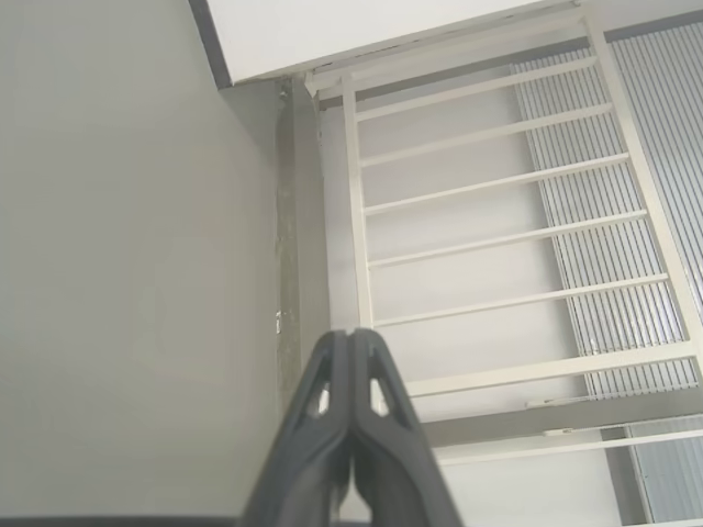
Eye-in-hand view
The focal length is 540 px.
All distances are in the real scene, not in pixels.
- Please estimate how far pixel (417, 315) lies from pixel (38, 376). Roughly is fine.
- 81 cm
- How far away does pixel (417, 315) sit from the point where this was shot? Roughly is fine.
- 128 cm
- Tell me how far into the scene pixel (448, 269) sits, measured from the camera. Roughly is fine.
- 131 cm
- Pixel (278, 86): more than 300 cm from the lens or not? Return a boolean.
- False
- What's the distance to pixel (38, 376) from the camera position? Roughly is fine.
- 69 cm
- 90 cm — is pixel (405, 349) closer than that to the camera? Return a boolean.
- False
